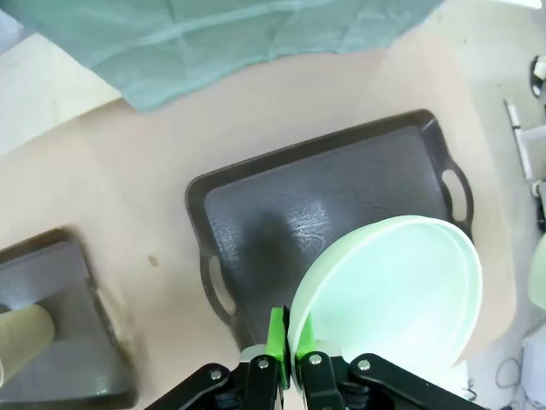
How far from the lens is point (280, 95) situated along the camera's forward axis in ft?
1.473

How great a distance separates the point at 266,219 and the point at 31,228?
13.44 inches

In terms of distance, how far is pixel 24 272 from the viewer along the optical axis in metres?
0.352

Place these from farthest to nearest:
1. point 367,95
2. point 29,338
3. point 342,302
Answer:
point 367,95 > point 29,338 > point 342,302

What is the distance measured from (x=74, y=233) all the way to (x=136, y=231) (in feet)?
0.299

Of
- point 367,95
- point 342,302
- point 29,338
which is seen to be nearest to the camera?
point 342,302

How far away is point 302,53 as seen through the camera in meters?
0.458

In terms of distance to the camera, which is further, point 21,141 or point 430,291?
point 21,141

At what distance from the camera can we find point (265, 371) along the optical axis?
0.098 m

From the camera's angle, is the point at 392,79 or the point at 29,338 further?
the point at 392,79

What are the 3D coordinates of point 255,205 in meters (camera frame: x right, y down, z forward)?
(-0.023, 0.001, 0.430)

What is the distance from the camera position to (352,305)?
160 millimetres

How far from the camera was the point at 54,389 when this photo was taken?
13.77 inches

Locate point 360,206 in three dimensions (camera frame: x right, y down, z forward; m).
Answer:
(0.131, 0.002, 0.462)

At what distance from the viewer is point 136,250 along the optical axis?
0.397 m

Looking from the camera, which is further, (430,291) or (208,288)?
(208,288)

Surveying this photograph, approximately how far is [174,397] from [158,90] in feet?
1.193

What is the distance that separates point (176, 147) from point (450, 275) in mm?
362

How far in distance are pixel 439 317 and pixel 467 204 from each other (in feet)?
1.396

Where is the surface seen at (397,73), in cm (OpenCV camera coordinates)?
(22.0, -23.3, 49.9)

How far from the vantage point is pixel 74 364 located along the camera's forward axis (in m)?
0.363

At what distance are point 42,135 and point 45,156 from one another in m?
0.033

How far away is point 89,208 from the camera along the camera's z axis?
383mm
